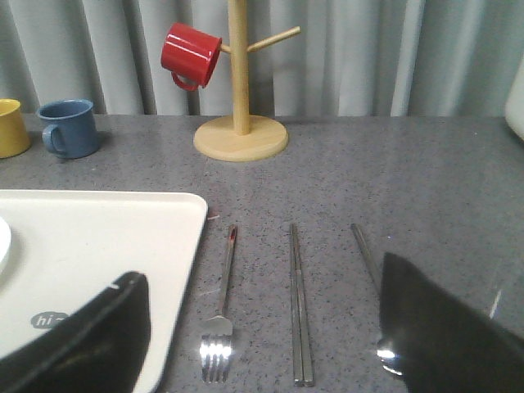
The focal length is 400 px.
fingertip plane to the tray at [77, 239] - 28.9 cm.
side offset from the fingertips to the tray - Left 20.1 cm.
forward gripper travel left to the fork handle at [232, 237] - 29.1 cm.
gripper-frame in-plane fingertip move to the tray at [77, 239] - Left 20.1 cm and down 13.5 cm.
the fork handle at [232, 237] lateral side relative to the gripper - Left.
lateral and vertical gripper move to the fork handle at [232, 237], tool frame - Left 3.5 cm and down 13.3 cm.
